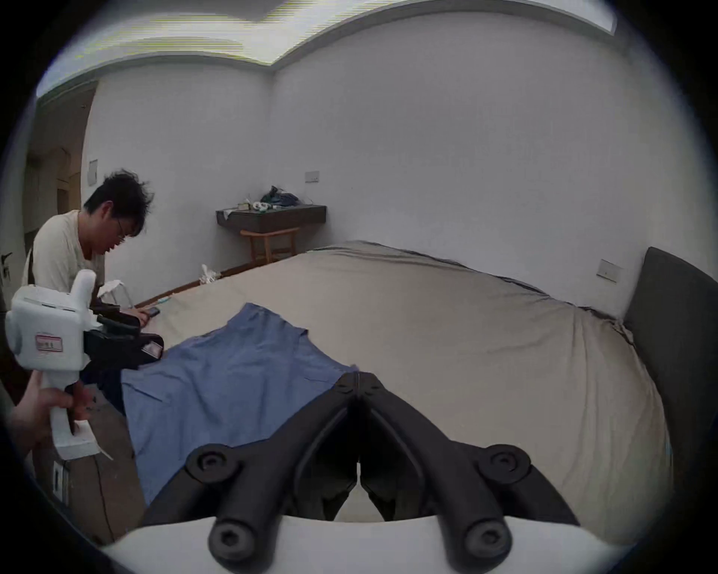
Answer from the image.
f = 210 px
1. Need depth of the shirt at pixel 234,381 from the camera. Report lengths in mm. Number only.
382
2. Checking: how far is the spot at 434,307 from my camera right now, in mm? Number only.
733
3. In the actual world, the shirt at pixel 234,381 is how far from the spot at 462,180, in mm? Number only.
1334
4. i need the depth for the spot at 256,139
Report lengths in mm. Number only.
1741
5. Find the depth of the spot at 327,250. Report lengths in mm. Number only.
1297
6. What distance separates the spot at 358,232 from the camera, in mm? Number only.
1563
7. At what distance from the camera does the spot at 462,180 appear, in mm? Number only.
1012
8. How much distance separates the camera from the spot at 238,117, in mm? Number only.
1483
